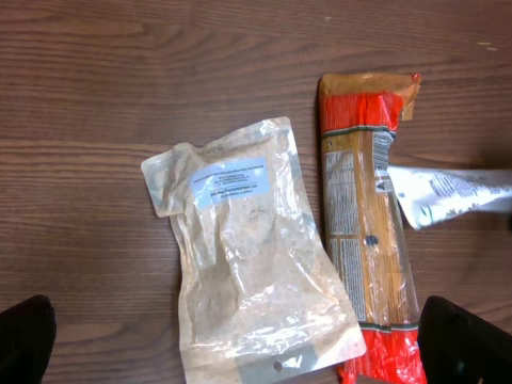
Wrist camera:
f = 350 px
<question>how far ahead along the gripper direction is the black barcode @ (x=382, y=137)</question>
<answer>Approx. 230 millimetres</answer>
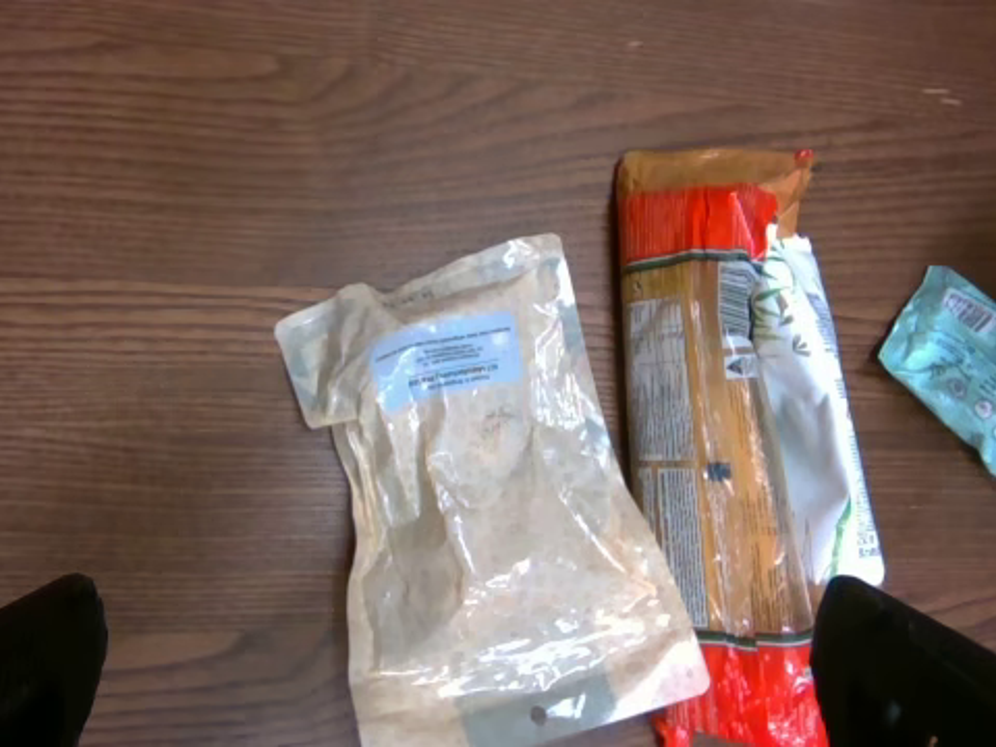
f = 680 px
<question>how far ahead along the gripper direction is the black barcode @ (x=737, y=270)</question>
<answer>Approx. 233 millimetres</answer>
